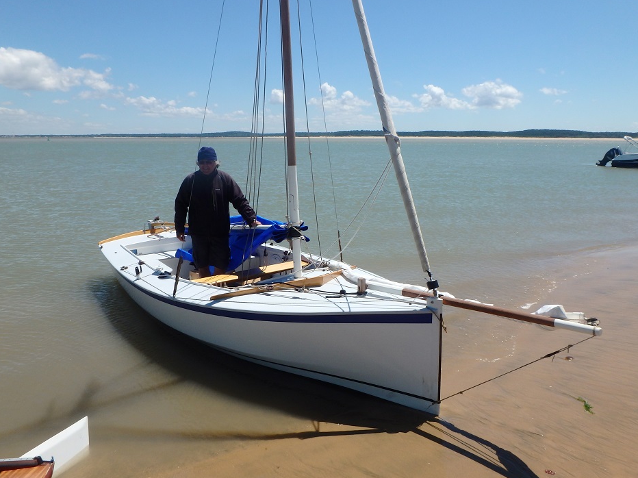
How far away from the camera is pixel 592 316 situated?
768cm

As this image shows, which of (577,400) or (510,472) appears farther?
(577,400)

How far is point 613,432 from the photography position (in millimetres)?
4624

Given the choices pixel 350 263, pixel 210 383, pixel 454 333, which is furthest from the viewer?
pixel 350 263

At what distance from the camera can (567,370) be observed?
5.92 meters

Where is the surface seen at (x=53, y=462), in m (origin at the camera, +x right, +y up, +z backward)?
(-1.87, -1.57, -3.43)

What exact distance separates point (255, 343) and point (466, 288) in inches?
207

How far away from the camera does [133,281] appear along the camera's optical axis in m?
7.20

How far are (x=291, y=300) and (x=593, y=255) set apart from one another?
9547mm

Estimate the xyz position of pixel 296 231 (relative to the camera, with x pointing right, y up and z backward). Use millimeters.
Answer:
(-299, 102, -6358)

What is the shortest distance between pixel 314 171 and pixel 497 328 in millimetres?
34013

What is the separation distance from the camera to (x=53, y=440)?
4.57 meters

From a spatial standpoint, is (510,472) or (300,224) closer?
(510,472)

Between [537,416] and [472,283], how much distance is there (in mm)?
5013

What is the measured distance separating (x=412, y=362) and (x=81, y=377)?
4.38 metres

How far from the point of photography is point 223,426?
5230mm

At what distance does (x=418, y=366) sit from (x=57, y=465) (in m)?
3.52

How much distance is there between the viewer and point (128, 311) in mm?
8600

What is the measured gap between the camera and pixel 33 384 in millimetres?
6217

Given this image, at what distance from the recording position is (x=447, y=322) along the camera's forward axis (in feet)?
24.9

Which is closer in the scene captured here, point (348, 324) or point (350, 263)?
point (348, 324)

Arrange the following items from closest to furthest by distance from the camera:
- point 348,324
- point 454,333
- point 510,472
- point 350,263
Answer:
point 510,472, point 348,324, point 454,333, point 350,263

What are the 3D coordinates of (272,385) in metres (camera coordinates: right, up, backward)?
(-0.56, -1.77, -5.85)
